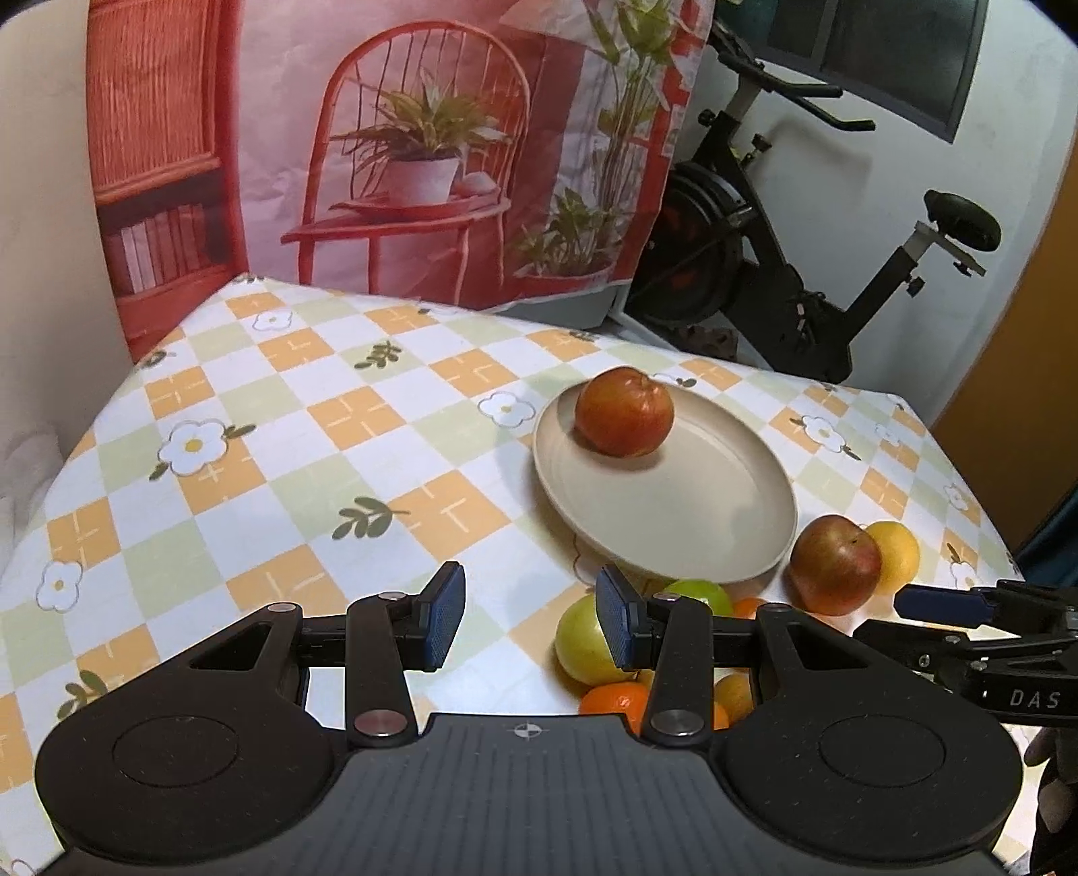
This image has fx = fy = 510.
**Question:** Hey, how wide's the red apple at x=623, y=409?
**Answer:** 68mm

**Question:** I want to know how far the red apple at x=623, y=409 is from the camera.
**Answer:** 337mm, roughly.

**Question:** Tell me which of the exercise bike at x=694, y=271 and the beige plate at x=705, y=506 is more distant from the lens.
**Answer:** The exercise bike is the farther one.

